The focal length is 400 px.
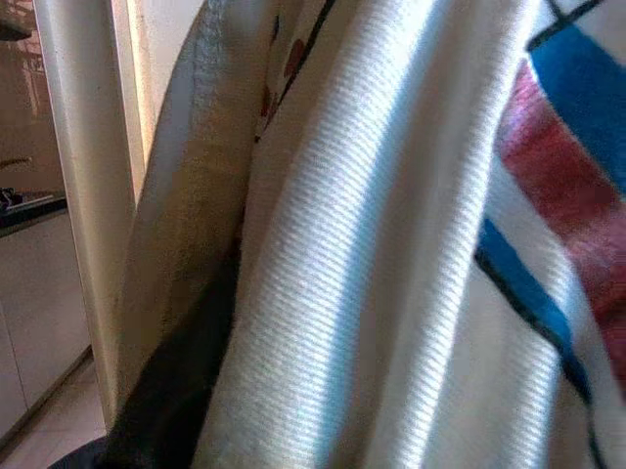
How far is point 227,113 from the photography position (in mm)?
88

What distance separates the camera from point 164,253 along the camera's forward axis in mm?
92

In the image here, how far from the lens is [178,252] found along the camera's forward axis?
90mm

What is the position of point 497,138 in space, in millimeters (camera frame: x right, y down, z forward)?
(28, -15, 61)

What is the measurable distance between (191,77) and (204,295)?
0.166 ft

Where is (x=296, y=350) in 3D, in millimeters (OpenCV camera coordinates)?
(-3, 16, 56)

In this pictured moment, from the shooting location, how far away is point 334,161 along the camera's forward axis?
0.185 feet

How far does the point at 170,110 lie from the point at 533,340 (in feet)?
0.283

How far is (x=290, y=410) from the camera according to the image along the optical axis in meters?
0.055

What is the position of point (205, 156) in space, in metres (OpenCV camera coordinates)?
(-0.025, -0.017, 0.089)

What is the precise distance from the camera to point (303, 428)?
56 millimetres

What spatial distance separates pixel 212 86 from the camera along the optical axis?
8.9cm

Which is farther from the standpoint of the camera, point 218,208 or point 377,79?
point 218,208

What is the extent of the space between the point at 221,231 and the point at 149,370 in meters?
0.034

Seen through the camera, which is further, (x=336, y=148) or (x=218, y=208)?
(x=218, y=208)

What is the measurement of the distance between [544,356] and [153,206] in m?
0.085

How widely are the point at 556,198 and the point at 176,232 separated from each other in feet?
0.247

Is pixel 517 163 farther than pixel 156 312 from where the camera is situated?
No

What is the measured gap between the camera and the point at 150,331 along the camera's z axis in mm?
92

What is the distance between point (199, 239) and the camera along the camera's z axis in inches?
3.50
